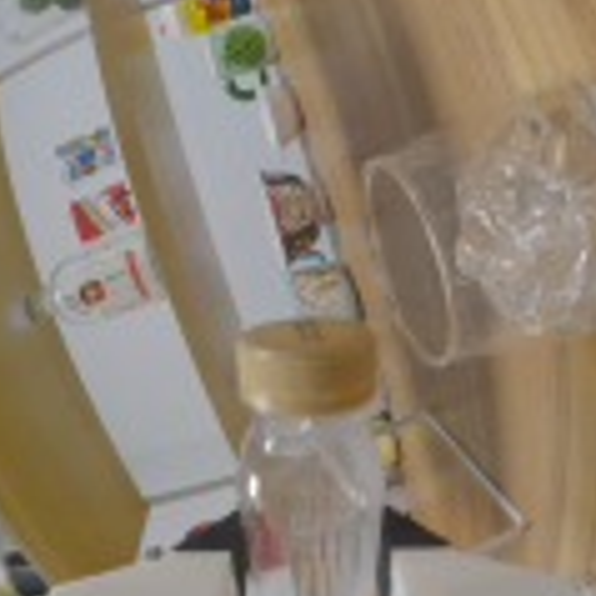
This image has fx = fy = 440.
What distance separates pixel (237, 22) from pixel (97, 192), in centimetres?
157.4
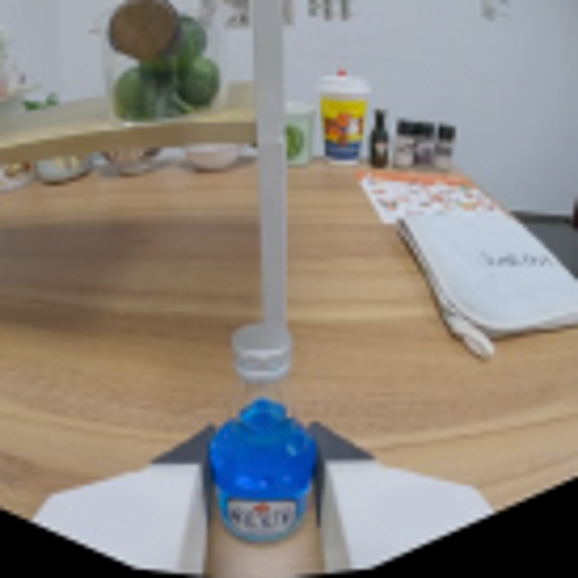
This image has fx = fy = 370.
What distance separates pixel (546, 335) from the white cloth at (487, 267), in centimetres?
8.7
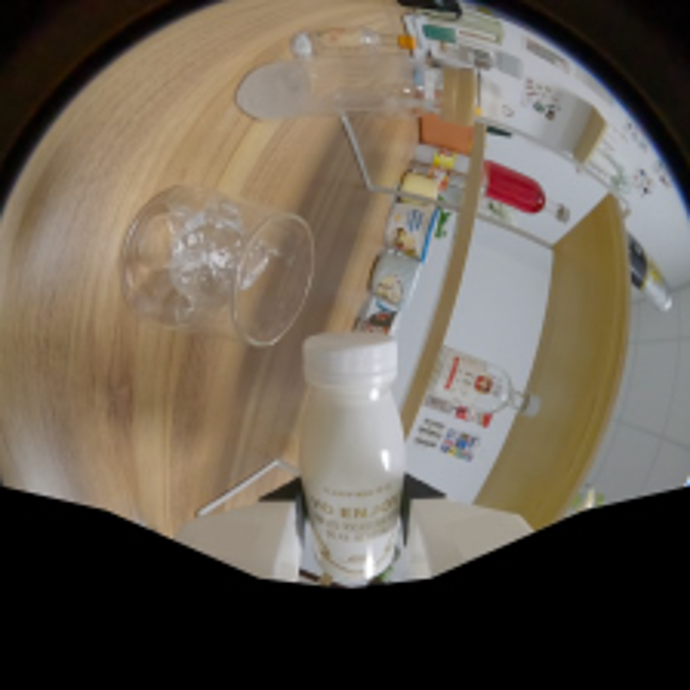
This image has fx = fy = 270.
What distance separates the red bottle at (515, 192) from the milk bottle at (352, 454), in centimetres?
24.1
